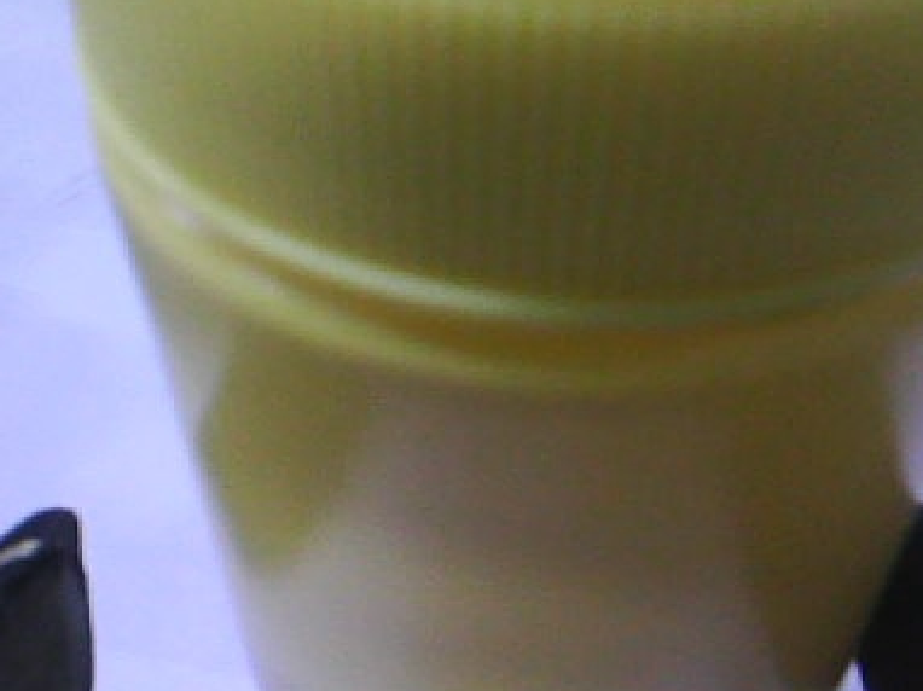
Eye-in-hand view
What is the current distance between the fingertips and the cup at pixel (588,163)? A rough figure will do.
0.05 metres

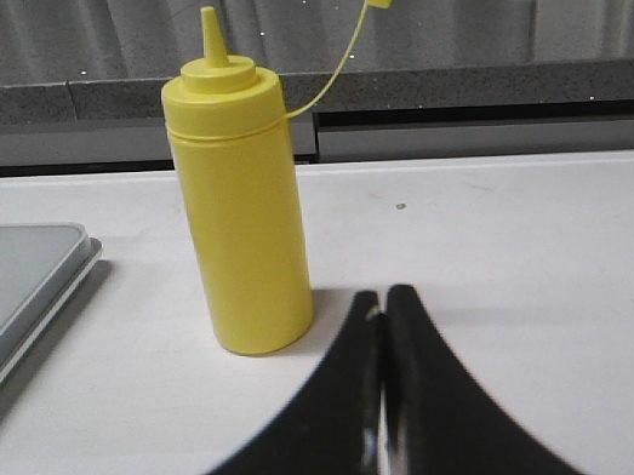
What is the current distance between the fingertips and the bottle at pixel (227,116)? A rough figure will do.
0.20 metres

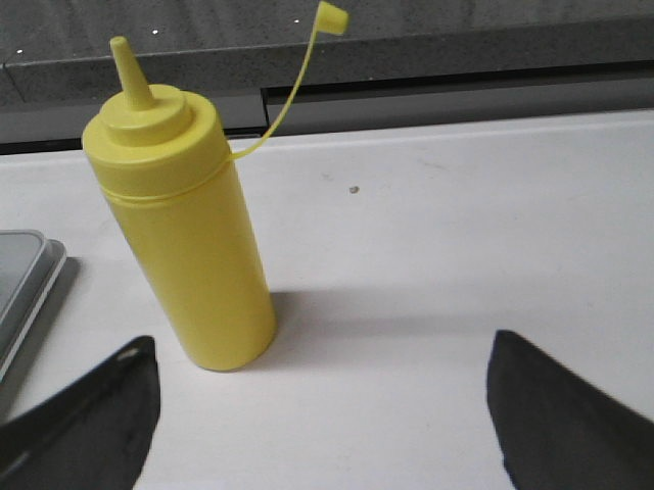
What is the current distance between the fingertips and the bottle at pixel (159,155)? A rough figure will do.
0.13 metres

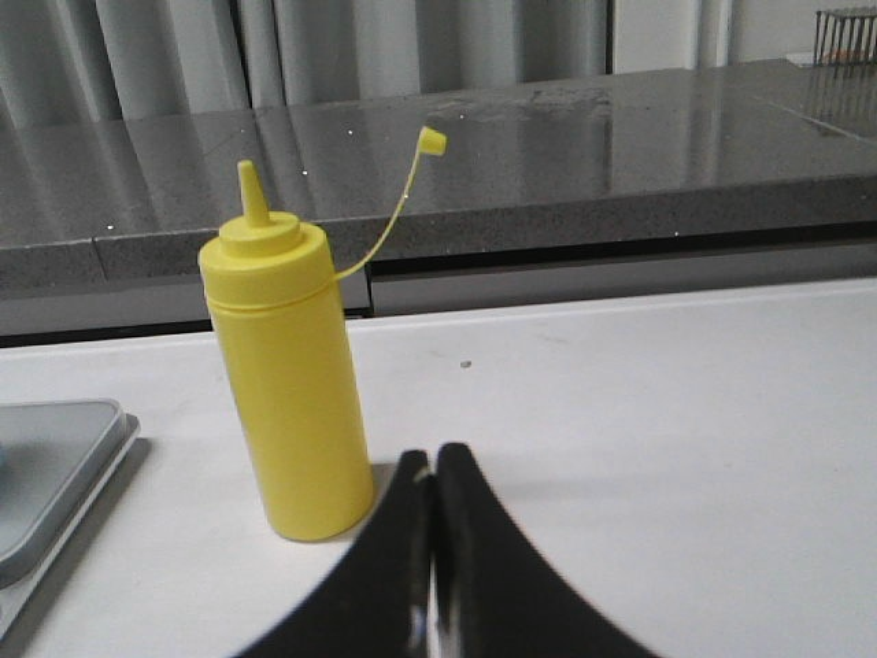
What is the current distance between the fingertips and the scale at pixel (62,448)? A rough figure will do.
0.38 metres

